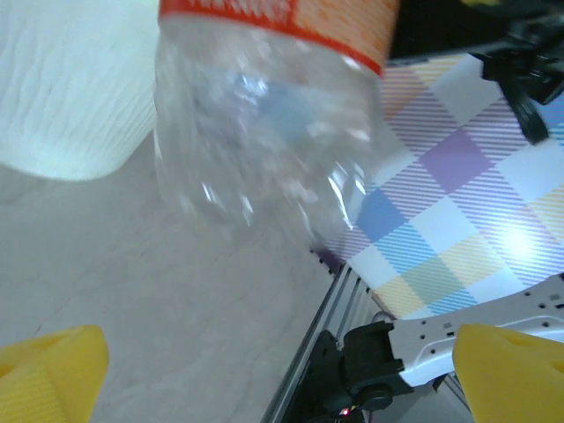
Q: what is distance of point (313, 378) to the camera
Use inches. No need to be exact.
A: Around 19 inches
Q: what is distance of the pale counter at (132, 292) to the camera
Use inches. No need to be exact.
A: Around 15 inches
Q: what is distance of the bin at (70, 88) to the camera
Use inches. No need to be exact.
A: Around 12 inches
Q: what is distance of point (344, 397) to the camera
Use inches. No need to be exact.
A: Around 17 inches
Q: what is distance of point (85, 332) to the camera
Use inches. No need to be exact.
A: Around 3 inches
